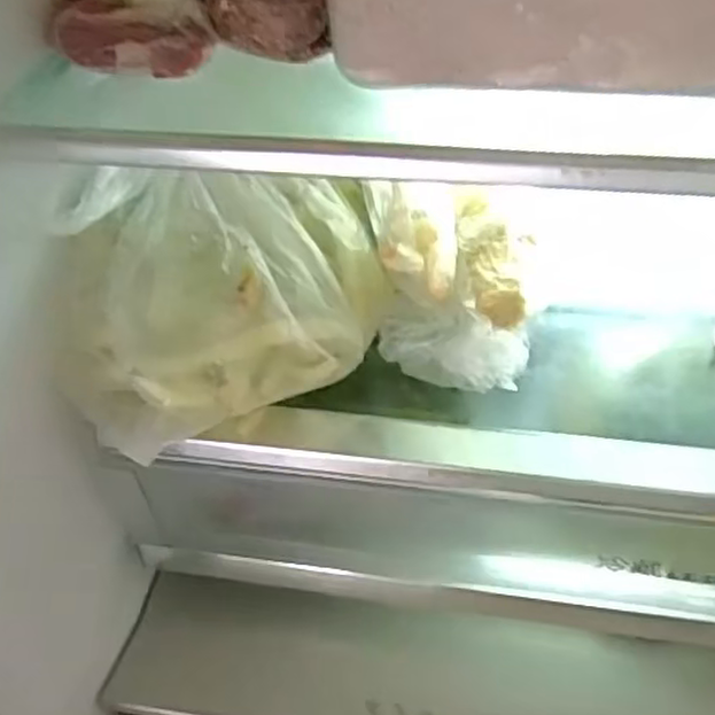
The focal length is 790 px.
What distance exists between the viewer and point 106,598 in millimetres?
509

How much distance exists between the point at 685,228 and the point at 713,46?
1.084 ft

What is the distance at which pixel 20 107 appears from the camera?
1.217 feet

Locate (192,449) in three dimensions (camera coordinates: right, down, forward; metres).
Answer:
(-0.087, 0.048, 0.414)

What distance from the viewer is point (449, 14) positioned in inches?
12.08

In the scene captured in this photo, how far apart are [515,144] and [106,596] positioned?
38.2 cm

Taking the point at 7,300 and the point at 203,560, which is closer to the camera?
the point at 7,300

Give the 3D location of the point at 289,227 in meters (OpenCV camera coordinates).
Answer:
(-0.038, -0.072, 0.434)

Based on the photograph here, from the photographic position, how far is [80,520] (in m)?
0.468

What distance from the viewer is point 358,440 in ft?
1.499

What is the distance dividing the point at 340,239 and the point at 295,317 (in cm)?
6.5

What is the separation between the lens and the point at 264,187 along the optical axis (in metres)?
0.447

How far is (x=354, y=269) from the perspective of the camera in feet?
1.463

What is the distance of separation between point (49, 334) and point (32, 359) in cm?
1.6

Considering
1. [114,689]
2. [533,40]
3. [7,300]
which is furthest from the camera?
[114,689]

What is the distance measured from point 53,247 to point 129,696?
0.325m

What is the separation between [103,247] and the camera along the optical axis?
15.59 inches

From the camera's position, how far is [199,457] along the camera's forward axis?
1.368ft

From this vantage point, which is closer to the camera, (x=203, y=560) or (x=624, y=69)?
(x=624, y=69)

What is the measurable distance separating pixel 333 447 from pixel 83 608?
0.623 ft

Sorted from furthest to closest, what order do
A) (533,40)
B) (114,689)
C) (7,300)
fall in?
(114,689) > (7,300) > (533,40)

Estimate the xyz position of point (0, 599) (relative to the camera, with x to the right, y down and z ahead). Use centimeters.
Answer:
(-18.8, 12.8, 41.7)

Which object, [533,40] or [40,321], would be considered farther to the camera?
[40,321]
